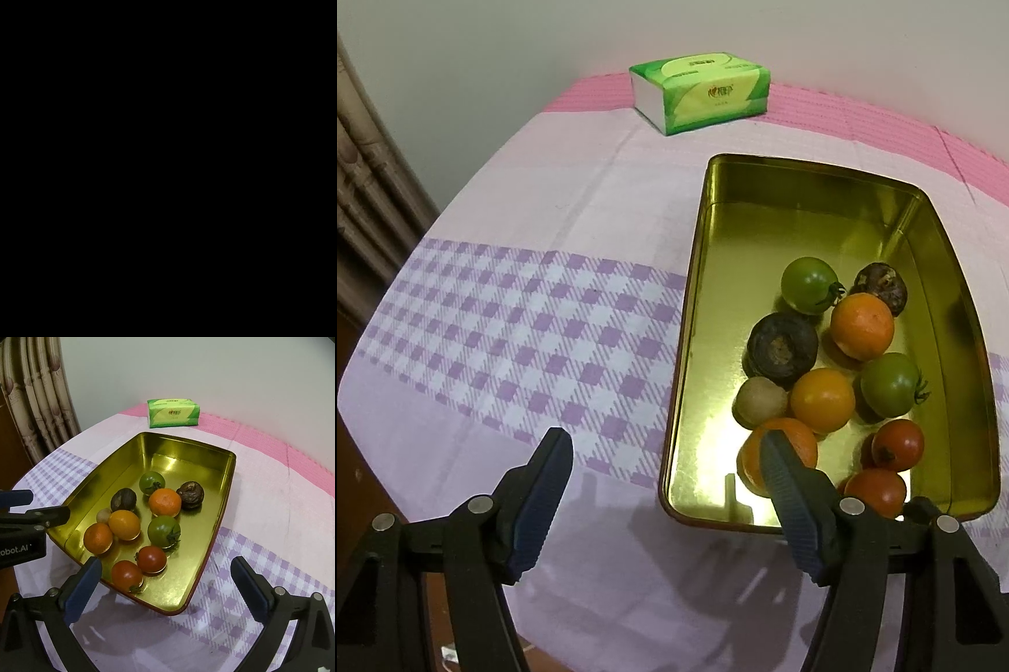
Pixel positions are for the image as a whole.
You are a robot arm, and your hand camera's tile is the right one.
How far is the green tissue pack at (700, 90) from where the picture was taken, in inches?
11.8 in
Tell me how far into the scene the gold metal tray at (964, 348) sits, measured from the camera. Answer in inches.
6.5 in
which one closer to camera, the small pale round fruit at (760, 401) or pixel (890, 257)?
The small pale round fruit at (760, 401)
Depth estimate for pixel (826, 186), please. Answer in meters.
0.238 m
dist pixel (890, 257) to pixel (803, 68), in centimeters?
34.3 cm
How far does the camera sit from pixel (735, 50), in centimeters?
37.9 cm
